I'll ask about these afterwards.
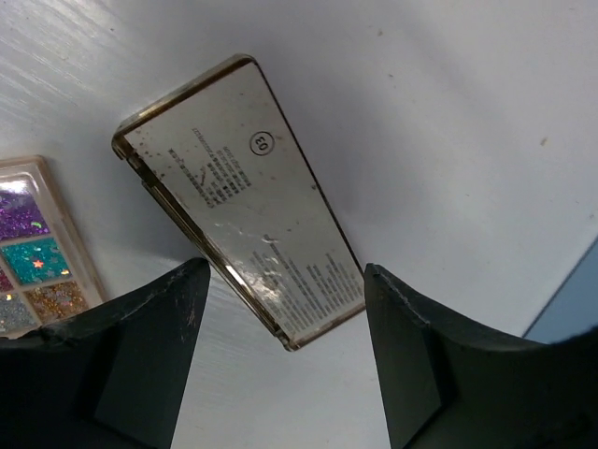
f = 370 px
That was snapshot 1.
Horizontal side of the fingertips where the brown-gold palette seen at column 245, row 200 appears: left
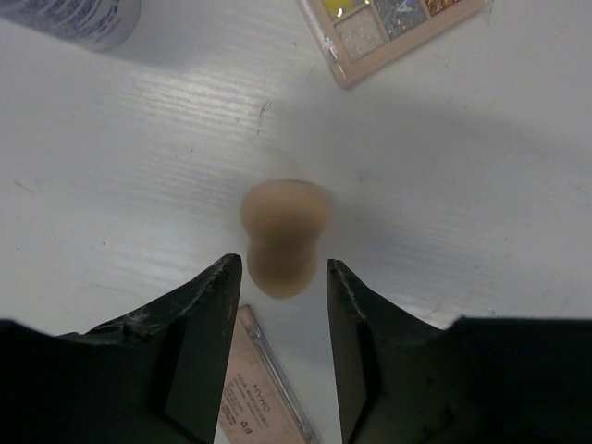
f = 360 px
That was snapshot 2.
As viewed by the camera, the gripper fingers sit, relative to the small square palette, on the left.
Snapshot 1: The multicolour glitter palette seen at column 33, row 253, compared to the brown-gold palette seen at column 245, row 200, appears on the left side in the image.
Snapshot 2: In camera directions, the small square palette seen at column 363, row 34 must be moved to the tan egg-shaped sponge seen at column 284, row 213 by 3 centimeters left, 8 centimeters down and 0 centimeters back.
